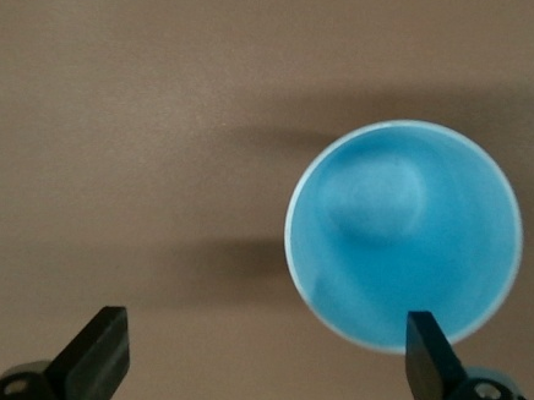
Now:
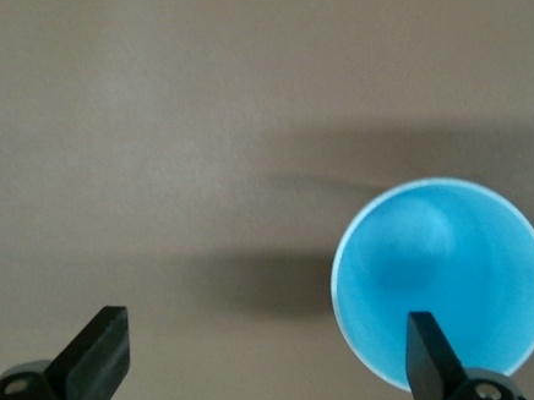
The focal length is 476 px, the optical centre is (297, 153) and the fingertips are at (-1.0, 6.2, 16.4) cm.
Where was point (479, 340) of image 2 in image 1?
[448, 295]
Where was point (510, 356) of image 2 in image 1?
[477, 307]
